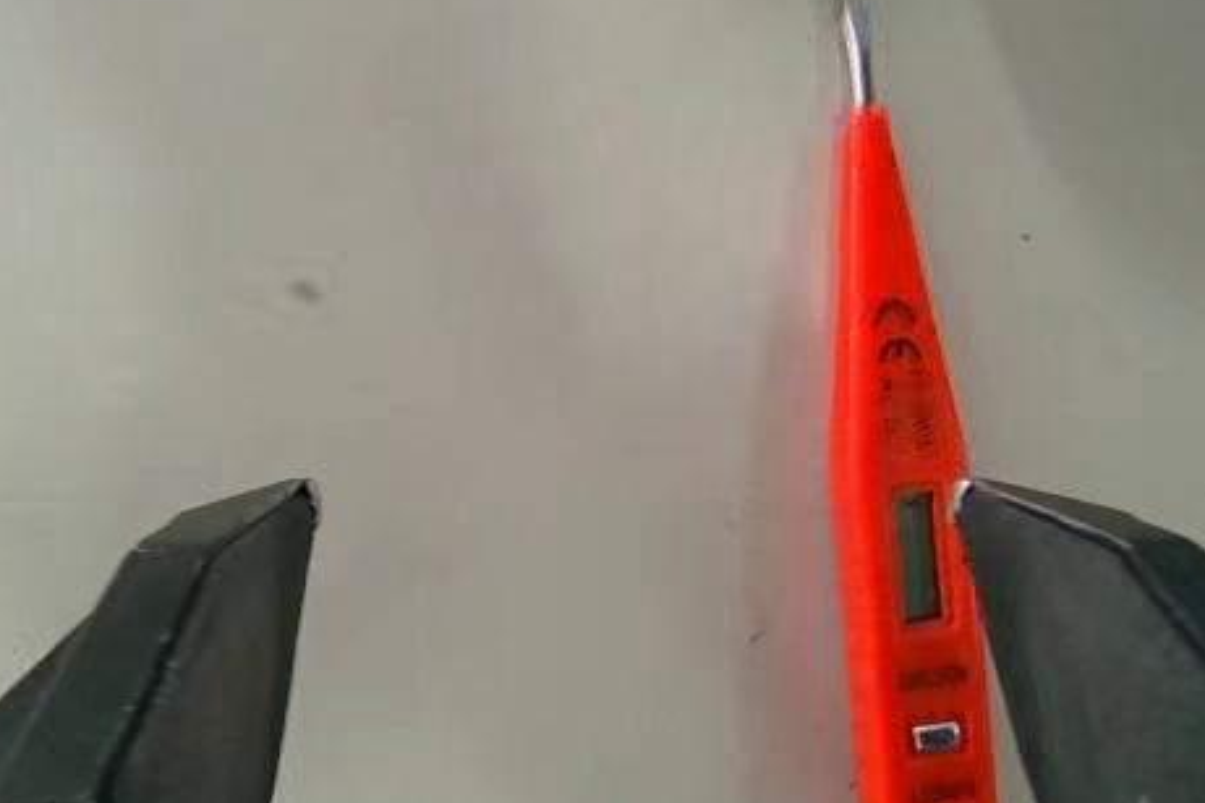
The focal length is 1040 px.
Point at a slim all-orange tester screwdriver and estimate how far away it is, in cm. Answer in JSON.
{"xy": [897, 435], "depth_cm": 12.6}
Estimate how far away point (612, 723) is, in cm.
12.7
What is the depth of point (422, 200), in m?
0.122
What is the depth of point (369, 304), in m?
0.122
